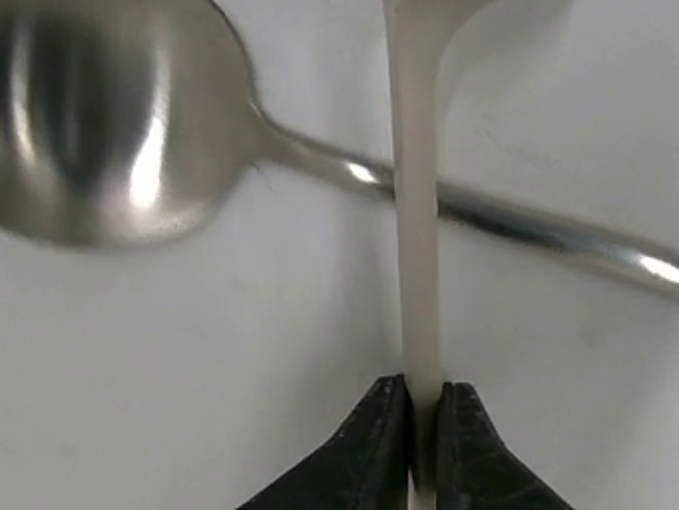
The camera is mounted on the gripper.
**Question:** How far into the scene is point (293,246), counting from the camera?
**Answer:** Approximately 5.8 inches

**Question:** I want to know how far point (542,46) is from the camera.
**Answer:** Approximately 5.0 inches

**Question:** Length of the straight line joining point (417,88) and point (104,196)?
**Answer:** Approximately 2.2 inches

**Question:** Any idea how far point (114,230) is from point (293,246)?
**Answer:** Approximately 1.2 inches

